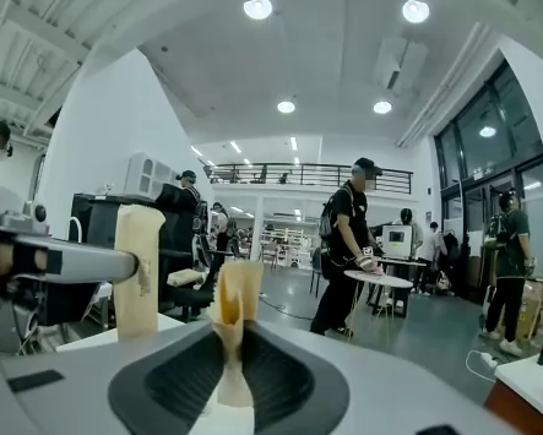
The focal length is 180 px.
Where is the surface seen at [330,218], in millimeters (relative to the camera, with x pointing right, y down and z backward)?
(547, 8, -1711)

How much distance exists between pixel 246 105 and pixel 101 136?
17.888ft

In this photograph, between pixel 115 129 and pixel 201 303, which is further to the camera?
pixel 115 129

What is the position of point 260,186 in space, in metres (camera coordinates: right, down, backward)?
(-0.371, -1.072, -6.401)

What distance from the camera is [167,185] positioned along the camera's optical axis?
4.225ft

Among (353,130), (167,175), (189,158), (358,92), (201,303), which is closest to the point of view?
(201,303)

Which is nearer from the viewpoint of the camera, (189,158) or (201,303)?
(201,303)

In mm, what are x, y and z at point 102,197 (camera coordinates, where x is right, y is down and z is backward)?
(-1238, -174, -1023)

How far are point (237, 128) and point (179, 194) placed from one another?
21.374 ft

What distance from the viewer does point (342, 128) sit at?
6.359 m

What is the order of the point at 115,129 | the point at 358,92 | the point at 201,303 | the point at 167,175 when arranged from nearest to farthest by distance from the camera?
the point at 201,303 < the point at 115,129 < the point at 167,175 < the point at 358,92

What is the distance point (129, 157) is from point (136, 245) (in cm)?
304.9

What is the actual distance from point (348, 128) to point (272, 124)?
278.0 centimetres

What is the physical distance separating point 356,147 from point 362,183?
590.3cm

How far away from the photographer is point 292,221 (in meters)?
6.940

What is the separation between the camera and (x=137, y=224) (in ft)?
0.479

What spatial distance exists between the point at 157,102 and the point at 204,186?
2382mm

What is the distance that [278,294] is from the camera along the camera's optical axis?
2.758 meters

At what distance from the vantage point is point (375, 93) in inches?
193.54

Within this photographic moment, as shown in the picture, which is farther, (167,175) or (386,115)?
(386,115)

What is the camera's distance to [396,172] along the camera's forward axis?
579.6 cm

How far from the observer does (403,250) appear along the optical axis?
225.6 cm

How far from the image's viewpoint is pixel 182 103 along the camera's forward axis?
5828 millimetres
